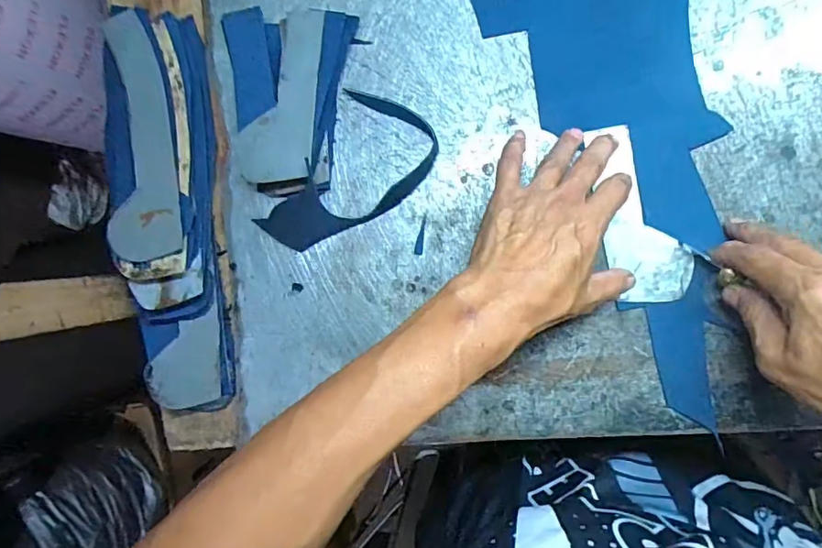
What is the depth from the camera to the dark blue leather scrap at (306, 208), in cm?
40.8
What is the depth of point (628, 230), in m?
0.378
